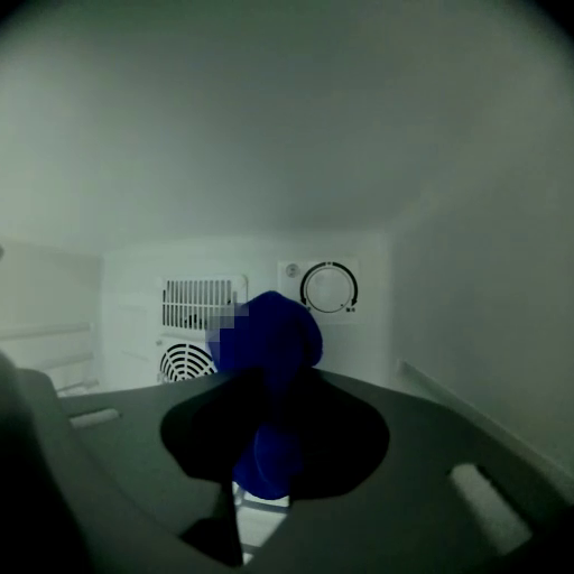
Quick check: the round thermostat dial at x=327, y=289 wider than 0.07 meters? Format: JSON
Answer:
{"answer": false}
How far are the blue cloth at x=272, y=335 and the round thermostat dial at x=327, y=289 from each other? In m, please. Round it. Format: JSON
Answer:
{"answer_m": 0.06}
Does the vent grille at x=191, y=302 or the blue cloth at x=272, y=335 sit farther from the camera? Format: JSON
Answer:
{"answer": "vent grille"}
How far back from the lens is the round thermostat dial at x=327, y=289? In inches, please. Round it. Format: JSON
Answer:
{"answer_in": 5}
